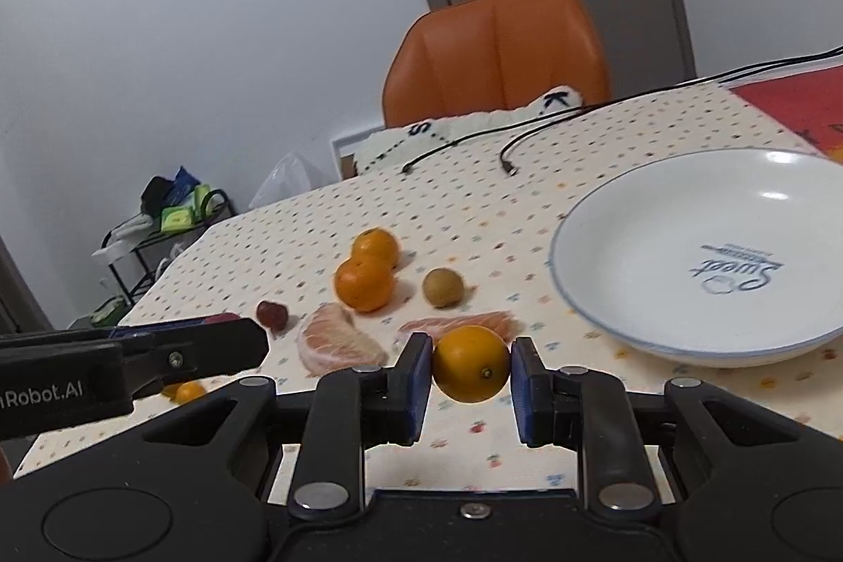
Q: Laying a cloth over one half of the frame, right or left, which half leaves the part of the white plate at (731, 249) covered?
(a) right
(b) left
A: a
Q: Rebuilding this photo as paper cutout layers, should the brown round fruit at (443, 285) be placed in front of the small orange fruit at (471, 364)?
(a) no
(b) yes
A: a
